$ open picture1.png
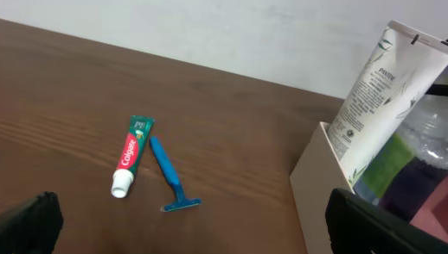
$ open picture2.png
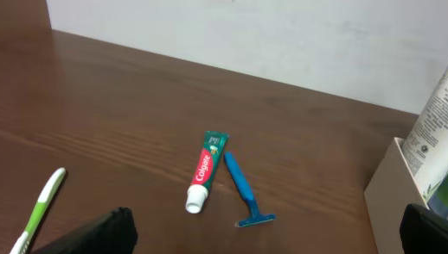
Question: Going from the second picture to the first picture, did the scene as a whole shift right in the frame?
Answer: no

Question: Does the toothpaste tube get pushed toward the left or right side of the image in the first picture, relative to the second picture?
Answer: left

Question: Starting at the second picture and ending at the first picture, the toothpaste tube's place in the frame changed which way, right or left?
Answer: left

